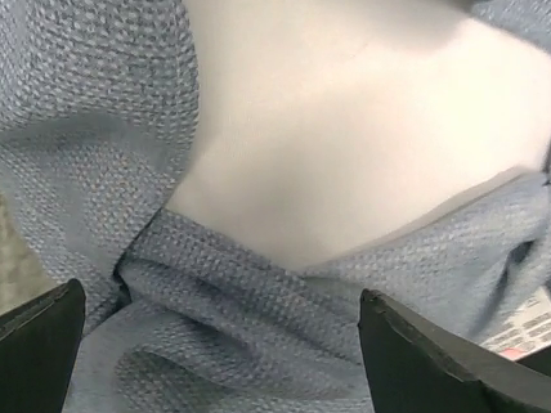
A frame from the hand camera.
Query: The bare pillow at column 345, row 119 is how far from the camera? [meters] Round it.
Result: Its depth is about 0.17 m.
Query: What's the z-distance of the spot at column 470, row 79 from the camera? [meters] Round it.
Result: It's about 0.18 m away.
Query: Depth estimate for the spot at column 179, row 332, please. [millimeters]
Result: That's 163 mm.
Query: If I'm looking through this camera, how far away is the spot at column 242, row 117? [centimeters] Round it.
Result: It's 16 cm away.
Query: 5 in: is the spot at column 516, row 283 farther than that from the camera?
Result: Yes
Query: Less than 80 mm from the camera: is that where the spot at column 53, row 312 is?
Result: No
